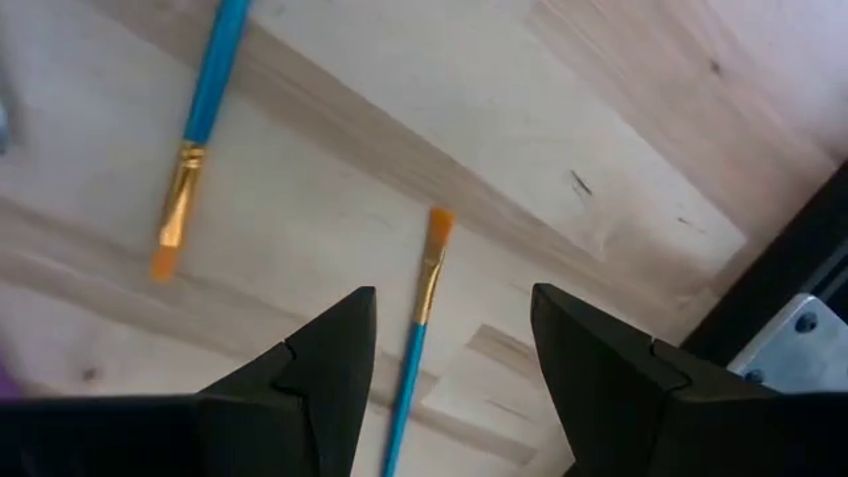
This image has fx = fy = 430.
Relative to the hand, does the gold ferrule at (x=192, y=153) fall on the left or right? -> left
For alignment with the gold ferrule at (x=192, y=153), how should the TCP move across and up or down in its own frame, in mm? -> left by 75 and up by 35
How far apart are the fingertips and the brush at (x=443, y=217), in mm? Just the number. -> 43
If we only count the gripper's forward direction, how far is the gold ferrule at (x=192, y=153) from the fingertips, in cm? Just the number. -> 2.5
